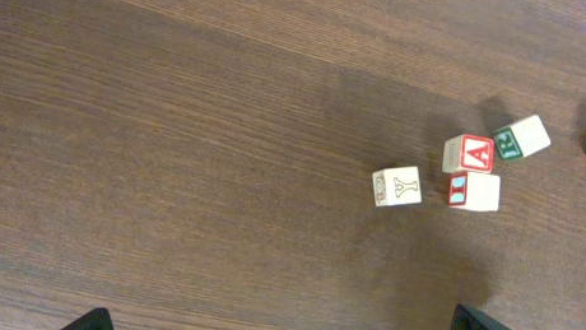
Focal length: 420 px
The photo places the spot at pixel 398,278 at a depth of 367 millimetres.
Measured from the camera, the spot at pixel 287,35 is 385 millimetres away.
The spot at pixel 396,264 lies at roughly 369 millimetres from the camera.
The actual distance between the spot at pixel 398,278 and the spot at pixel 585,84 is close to 281 millimetres.
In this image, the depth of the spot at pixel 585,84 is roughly 428 millimetres.
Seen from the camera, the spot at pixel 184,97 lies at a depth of 361 millimetres.
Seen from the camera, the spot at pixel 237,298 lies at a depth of 343 millimetres.
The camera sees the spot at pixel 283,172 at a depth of 365 millimetres.
